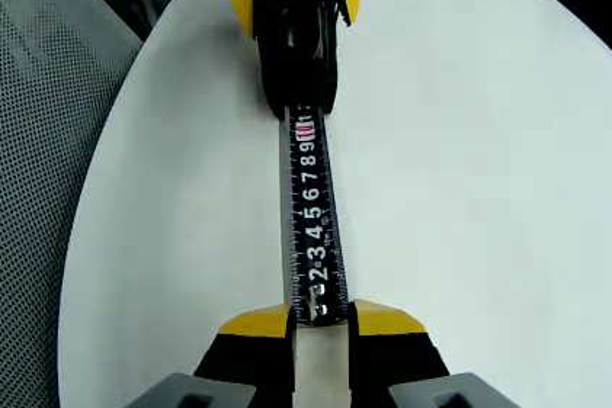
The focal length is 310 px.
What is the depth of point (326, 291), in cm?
12.4
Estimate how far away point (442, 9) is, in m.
0.274
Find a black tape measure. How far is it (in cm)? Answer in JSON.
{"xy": [316, 253], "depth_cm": 13.4}
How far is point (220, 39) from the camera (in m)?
0.253
